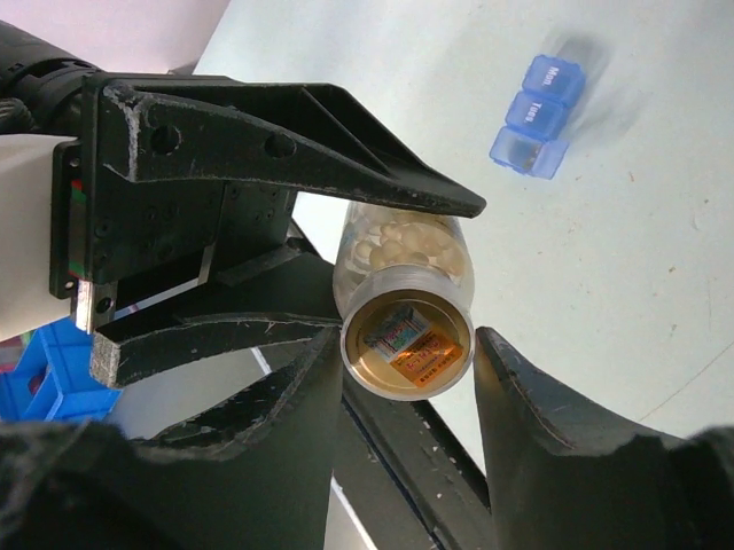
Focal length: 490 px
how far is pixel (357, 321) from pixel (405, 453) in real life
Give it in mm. Around 330 millimetres, point to point.
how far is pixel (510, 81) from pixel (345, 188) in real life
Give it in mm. Around 299 millimetres, point to point.
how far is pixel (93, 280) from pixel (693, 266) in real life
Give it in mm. Around 334 millimetres, point to point.
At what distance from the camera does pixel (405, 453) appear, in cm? Somewhere near 43.4 centimetres.
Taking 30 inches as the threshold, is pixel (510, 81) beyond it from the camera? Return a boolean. False
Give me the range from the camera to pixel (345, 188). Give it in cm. 16.1 centimetres or so.
